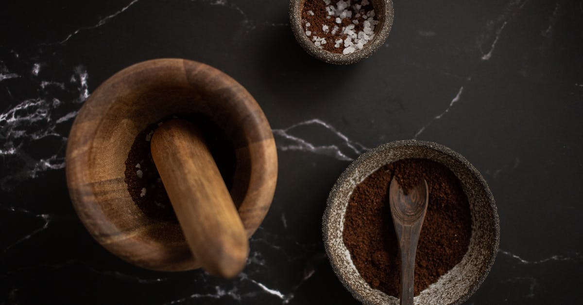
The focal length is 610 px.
**Question:** Check whether the width of the wooden mortar is under 29 centimeters. Format: JSON
**Answer:** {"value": true}

**Question:** Planning a pinch grasp: is the stone bowl at (480,224) narrower than the 20 centimeters finger gap? Format: JSON
**Answer:** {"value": true}

**Question:** depth of the wooden mortar
Report lengths in cm. Format: JSON
**Answer:** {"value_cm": 33}

**Question:** how far away is the stone bowl at (480,224) from the camera in this shot
Report lengths in cm. Format: JSON
**Answer:** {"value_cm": 40}

